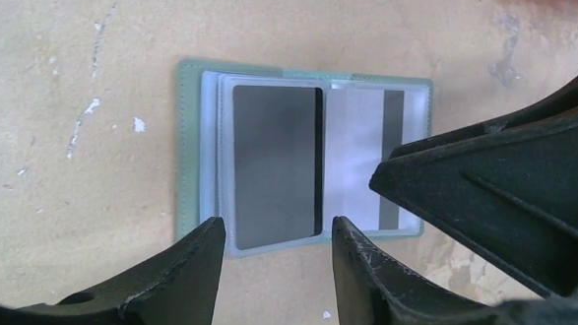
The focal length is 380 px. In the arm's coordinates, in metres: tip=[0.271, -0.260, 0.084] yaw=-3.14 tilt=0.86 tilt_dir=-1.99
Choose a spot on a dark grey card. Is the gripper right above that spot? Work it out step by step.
Dark grey card: at (274, 162)
Where the gripper would land: (231, 199)
Offset right in the image ≈ 0.023 m
Offset up in the image ≈ 0.019 m
Image right, in the arm's axes = (cos(yaw), sin(yaw)) = (cos(-3.14), sin(-3.14)) = (-1.000, -0.002)
Image up, in the arm's axes = (-sin(yaw), cos(yaw)) = (0.002, -1.000)
Move = offset right × image right + offset up × image up = 0.023 × (-1.000, -0.002) + 0.019 × (0.002, -1.000) = (-0.023, -0.019) m
Goal = tip + move = (0.271, -0.260) + (-0.023, -0.019) = (0.248, -0.279) m
Length of the move = √((-0.023)² + (-0.019)²) = 0.030 m
Lined up (within 0.02 m)? 0.030 ≥ 0.02, so no
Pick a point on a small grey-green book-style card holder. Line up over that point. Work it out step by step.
Small grey-green book-style card holder: at (190, 158)
Where the gripper would land: (231, 199)
Offset right in the image ≈ -0.020 m
Offset up in the image ≈ 0.022 m
Image right, in the arm's axes = (cos(yaw), sin(yaw)) = (cos(-3.14), sin(-3.14)) = (-1.000, -0.002)
Image up, in the arm's axes = (-sin(yaw), cos(yaw)) = (0.002, -1.000)
Move = offset right × image right + offset up × image up = -0.020 × (-1.000, -0.002) + 0.022 × (0.002, -1.000) = (0.020, -0.022) m
Goal = tip + move = (0.271, -0.260) + (0.020, -0.022) = (0.291, -0.282) m
Length of the move = √(0.020² + (-0.022)²) = 0.030 m
Lined up to begin with (within 0.02 m)? 0.030 ≥ 0.02, so no
